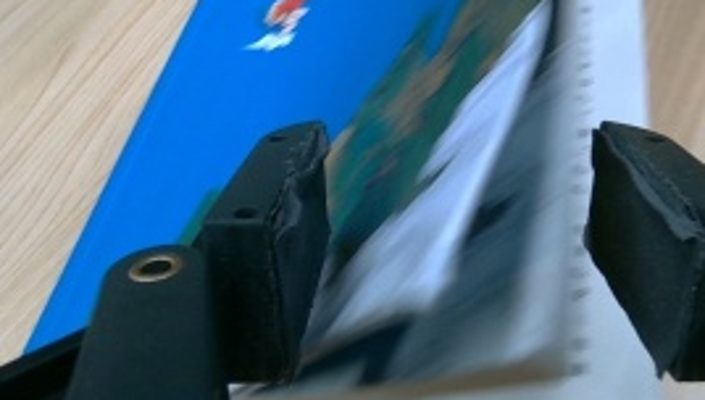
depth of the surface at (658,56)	7.8 inches.
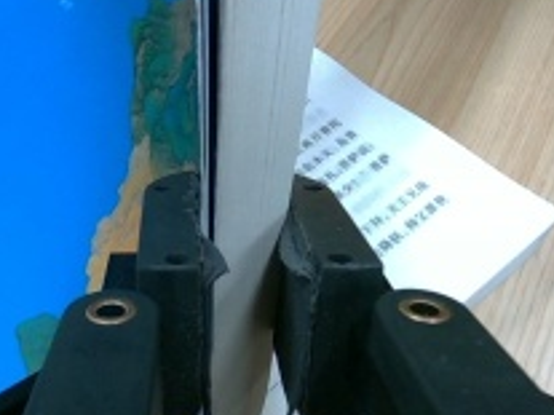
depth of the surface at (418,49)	9.0 inches.
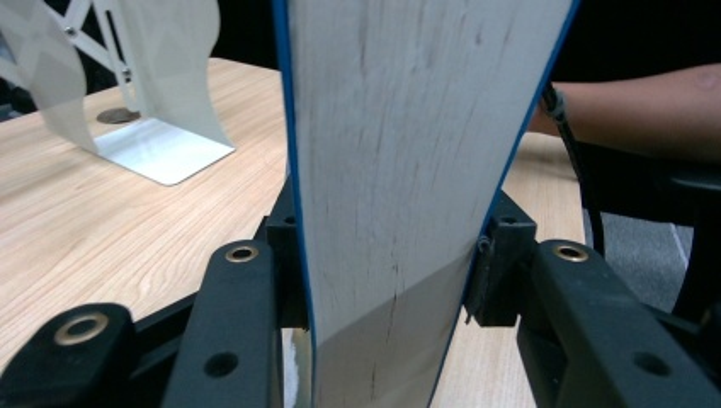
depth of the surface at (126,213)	11.7 inches.
